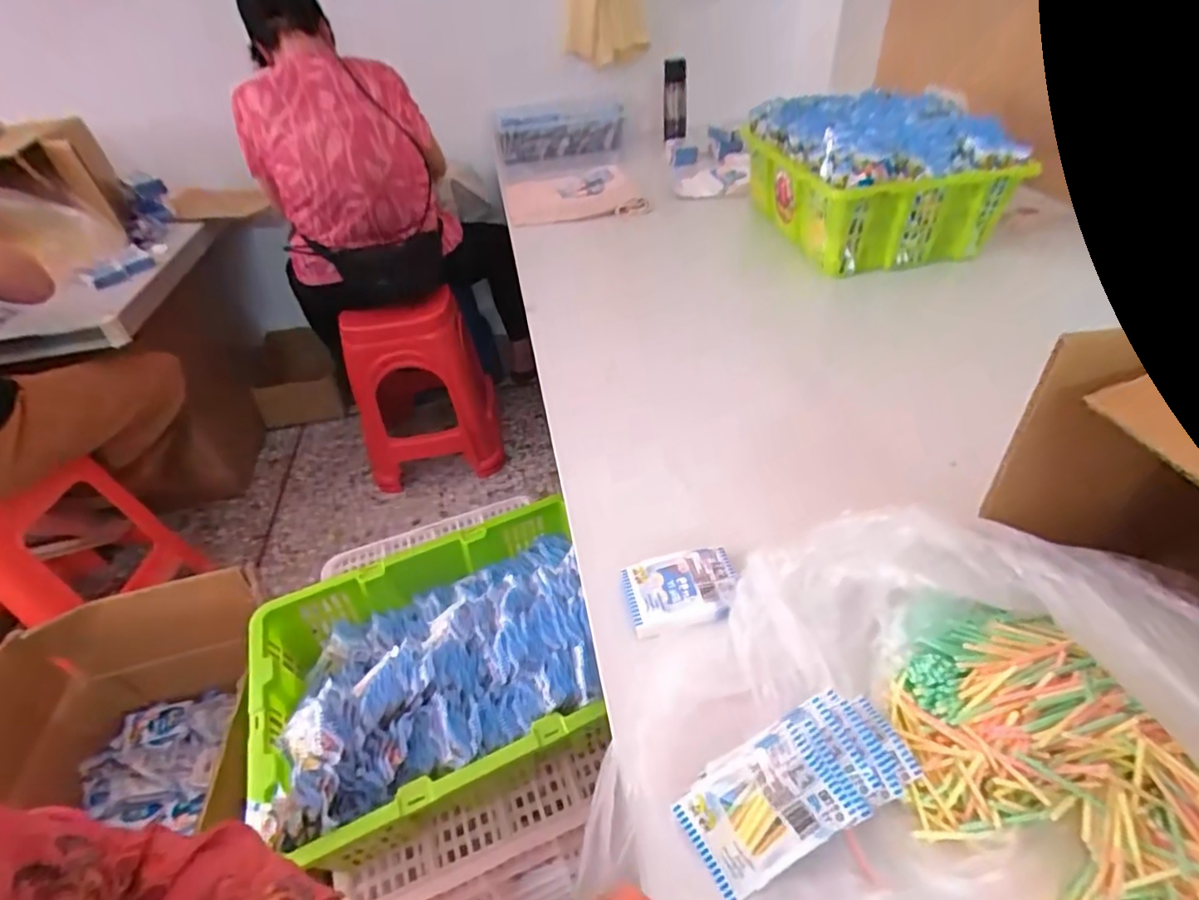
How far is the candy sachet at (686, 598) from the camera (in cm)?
53.8
